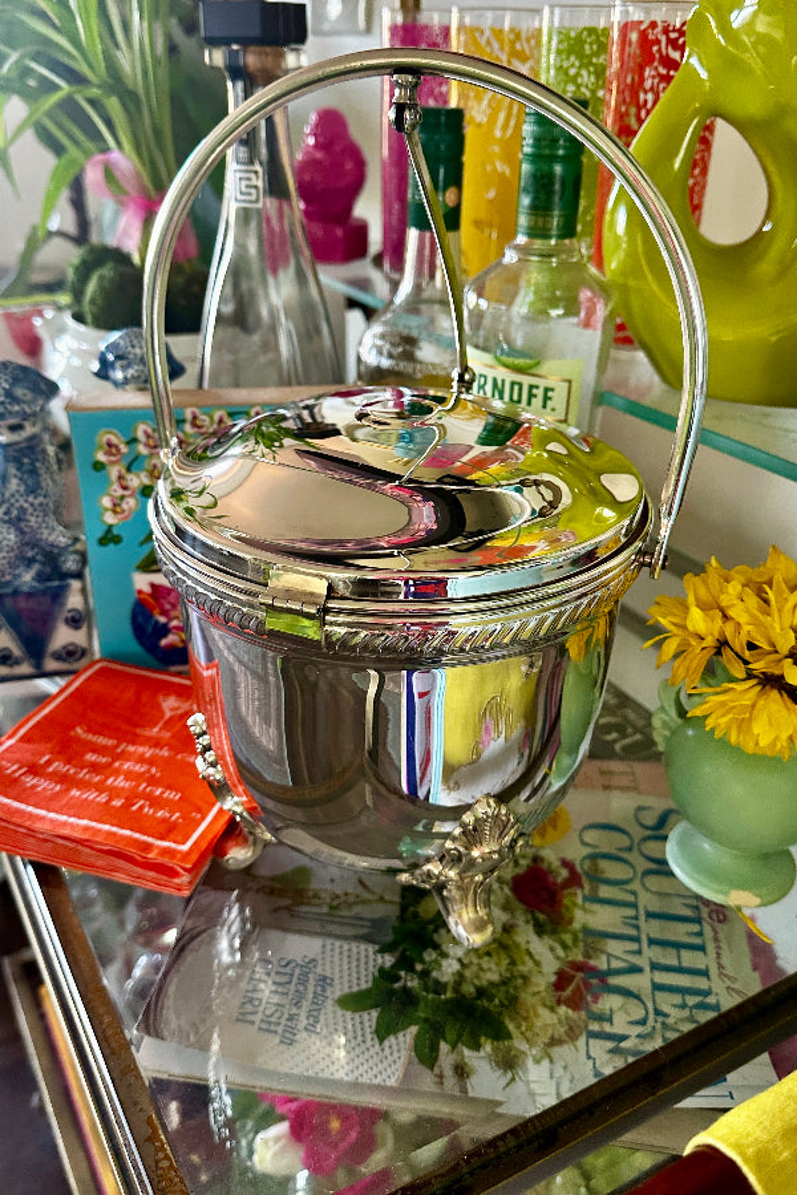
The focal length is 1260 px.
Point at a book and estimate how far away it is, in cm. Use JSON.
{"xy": [344, 926], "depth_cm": 57.3}
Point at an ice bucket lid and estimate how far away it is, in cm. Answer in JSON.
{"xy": [399, 498], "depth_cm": 46.2}
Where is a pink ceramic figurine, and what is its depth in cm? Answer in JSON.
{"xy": [331, 187], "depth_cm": 103.0}
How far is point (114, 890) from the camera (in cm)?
59.4
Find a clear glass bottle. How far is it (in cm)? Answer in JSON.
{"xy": [541, 295], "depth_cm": 64.8}
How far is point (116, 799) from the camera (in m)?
0.607
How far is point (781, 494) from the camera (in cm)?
62.0
